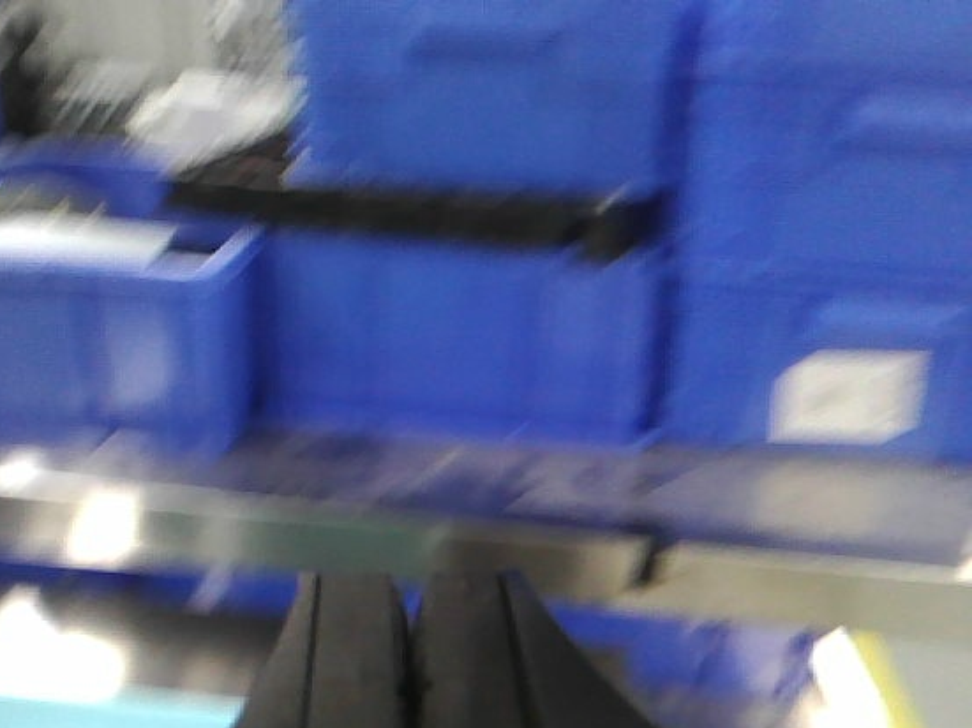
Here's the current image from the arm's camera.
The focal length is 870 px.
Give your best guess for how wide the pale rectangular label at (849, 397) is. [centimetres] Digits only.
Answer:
8
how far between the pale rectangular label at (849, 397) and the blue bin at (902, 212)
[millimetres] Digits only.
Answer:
152
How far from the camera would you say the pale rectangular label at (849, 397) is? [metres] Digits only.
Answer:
0.70
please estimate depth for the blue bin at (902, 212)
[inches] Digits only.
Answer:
25
